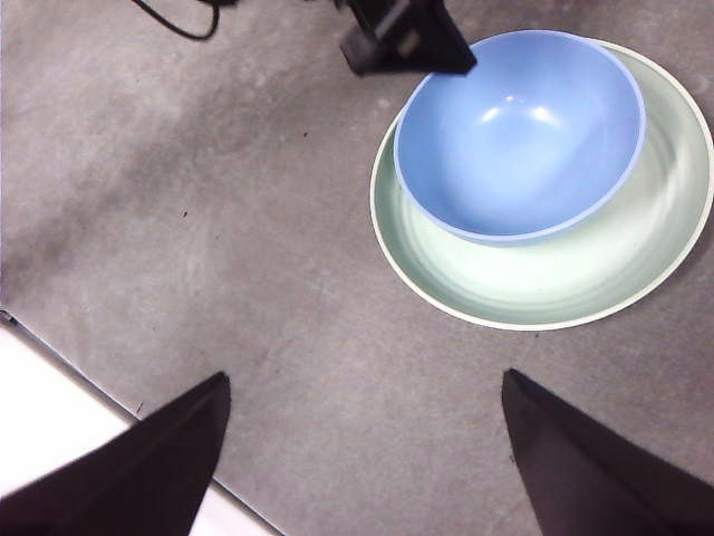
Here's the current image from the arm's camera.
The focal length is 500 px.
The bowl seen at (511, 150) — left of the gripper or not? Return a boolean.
false
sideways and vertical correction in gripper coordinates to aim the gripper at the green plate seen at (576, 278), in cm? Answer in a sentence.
Aligning the claw with the green plate seen at (576, 278) in the gripper frame takes 12.7cm right and 4.5cm down.
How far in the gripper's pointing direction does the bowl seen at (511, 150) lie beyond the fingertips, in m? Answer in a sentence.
For the fingertips to be even with the bowl seen at (511, 150), the arm must advance 0.250m.
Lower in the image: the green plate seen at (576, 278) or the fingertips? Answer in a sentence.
In the image, the fingertips appear lower than the green plate seen at (576, 278).
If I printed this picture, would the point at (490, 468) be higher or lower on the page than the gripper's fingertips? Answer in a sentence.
The point at (490, 468) is lower in the picture.
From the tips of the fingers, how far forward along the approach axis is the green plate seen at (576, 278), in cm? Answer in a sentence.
Depth-wise, along the approach, the green plate seen at (576, 278) lies in front of the fingers by 17.7cm.
